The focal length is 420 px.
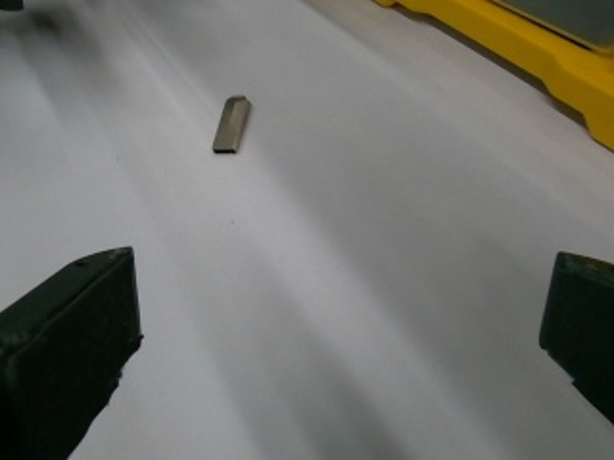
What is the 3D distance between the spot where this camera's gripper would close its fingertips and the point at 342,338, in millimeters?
56

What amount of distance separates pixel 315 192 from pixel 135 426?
11.9cm

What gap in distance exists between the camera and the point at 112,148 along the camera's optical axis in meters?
0.23

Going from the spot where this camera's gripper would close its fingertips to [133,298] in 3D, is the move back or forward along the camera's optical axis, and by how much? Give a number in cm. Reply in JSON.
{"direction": "back", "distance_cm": 3.0}

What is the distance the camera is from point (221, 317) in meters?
0.17

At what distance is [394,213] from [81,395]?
0.458 feet

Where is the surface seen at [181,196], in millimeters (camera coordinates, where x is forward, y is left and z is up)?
(201, 61, 16)

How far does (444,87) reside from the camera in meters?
0.21

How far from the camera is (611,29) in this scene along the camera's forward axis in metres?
0.17

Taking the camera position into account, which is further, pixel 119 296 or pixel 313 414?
pixel 313 414

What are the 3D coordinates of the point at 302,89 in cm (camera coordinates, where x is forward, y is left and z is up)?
(22.7, 0.3, 7.7)

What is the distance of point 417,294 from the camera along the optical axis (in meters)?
0.16

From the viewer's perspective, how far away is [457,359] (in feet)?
0.48

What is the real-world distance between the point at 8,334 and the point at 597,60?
21.8 cm

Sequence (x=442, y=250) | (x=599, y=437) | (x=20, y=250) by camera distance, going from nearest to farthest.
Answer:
(x=599, y=437) → (x=442, y=250) → (x=20, y=250)

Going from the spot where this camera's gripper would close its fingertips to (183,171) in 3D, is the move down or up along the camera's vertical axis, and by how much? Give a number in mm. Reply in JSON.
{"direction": "up", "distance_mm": 36}

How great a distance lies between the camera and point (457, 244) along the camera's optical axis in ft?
0.55

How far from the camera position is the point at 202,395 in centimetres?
15.2

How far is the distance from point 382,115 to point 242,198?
8.1 cm

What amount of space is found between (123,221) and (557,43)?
21.3cm

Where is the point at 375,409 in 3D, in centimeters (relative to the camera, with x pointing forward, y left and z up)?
(14.3, -2.3, -6.1)

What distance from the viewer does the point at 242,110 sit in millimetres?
220

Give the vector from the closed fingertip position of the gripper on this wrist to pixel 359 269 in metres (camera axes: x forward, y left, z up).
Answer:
(0.057, -0.015, -0.009)

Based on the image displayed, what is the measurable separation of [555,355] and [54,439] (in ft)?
0.31

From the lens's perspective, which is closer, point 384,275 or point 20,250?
point 384,275

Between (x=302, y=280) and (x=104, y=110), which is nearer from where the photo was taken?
(x=302, y=280)

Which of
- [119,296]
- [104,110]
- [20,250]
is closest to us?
[119,296]
